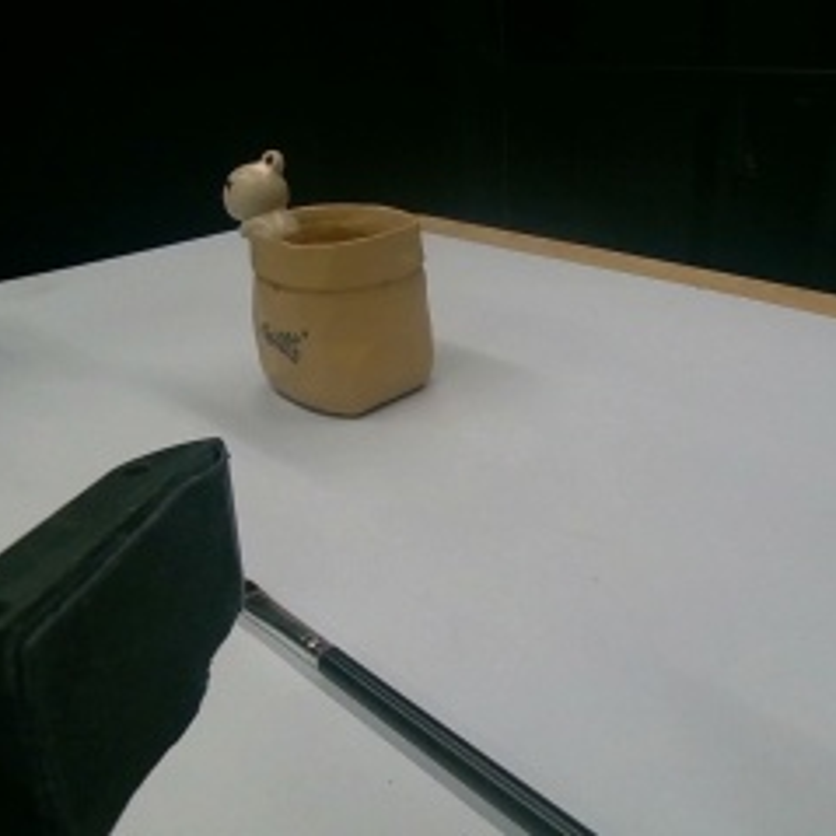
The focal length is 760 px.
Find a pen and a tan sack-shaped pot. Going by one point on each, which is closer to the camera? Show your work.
Pen: at (452, 753), depth ~ 17.7 cm
Tan sack-shaped pot: at (341, 302), depth ~ 31.3 cm
Depths: 17.7 < 31.3
Closer: pen
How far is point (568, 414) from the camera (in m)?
0.336
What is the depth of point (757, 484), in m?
0.282
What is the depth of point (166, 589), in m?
0.074
